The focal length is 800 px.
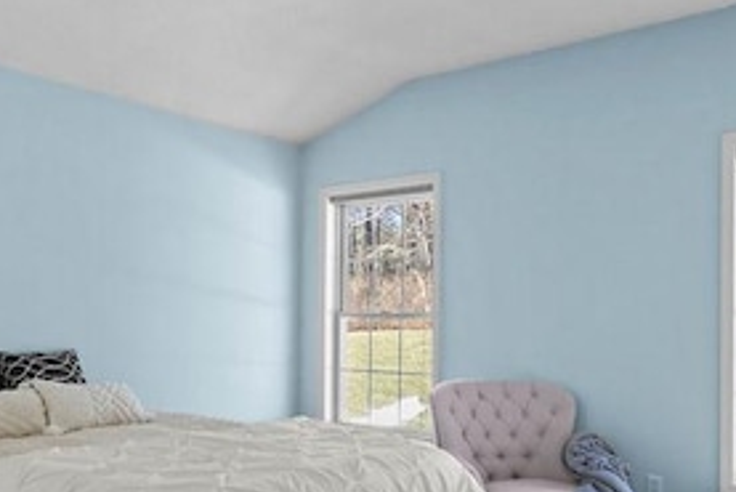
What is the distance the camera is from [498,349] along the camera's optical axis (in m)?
5.01

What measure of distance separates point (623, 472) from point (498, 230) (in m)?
1.63

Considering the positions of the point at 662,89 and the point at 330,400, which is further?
the point at 330,400

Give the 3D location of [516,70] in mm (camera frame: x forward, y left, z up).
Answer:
(5131, -881, 1037)

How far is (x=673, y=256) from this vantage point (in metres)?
4.46

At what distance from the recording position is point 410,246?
221 inches

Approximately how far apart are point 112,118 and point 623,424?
343cm

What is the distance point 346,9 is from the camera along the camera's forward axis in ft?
14.3

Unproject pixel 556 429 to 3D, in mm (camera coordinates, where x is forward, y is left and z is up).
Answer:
(4511, -1047, -1042)

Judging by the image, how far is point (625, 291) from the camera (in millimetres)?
4584

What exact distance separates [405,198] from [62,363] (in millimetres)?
2565

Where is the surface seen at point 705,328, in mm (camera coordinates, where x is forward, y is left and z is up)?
(4323, -1742, -450)

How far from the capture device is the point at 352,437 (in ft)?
10.9

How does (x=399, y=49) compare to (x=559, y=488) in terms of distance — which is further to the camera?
(x=399, y=49)

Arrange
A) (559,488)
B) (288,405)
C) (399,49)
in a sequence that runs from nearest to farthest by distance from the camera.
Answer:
(559,488)
(399,49)
(288,405)

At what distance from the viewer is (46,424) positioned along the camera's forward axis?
143 inches

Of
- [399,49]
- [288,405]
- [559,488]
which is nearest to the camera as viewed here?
[559,488]

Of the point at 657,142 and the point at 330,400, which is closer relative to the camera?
the point at 657,142

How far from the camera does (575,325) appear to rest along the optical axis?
4735mm

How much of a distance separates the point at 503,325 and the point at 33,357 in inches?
109

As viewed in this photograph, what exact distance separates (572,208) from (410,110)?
1362mm

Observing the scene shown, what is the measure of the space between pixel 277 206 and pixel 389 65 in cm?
133

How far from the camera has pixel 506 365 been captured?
4.96m
